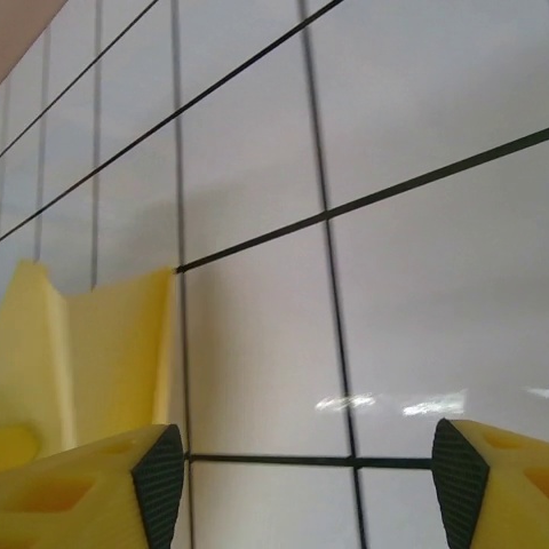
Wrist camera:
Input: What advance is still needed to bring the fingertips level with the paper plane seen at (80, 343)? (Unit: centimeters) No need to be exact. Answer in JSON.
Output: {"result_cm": 10}
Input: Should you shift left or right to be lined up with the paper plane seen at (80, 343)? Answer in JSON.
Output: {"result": "left"}
